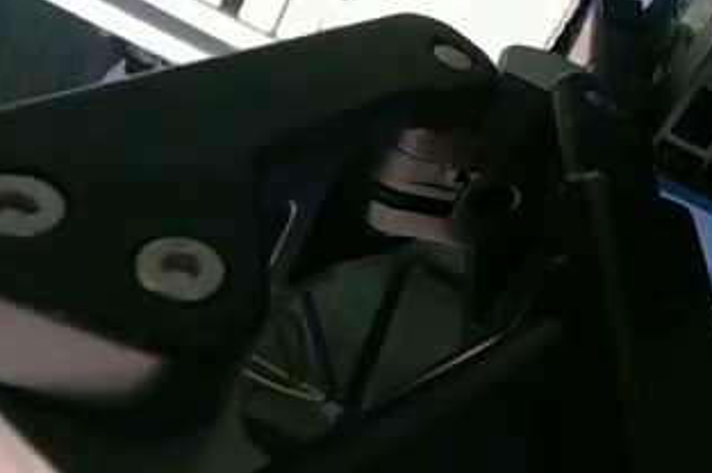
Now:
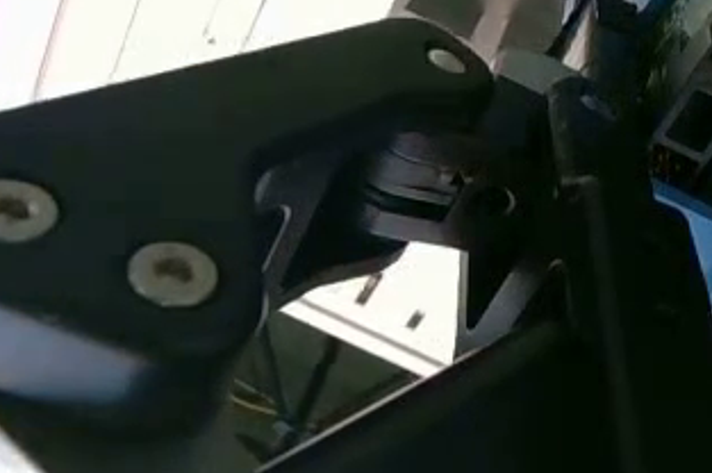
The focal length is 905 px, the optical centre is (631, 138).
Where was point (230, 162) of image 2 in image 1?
on the gripper
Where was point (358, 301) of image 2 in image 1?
hidden
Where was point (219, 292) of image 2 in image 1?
on the gripper
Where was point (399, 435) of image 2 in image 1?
on the gripper
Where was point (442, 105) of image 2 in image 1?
on the gripper
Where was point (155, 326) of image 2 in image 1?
on the gripper
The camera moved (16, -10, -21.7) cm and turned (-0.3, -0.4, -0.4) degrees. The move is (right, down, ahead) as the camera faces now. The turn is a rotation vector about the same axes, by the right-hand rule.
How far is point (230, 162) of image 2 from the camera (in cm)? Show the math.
Match in image 1: it moves with the camera, so can't triangulate
Depth by eye ~ 8.3 cm
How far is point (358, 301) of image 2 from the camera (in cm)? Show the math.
Match in image 1: hidden, so can't triangulate
Depth by eye ~ 64.0 cm
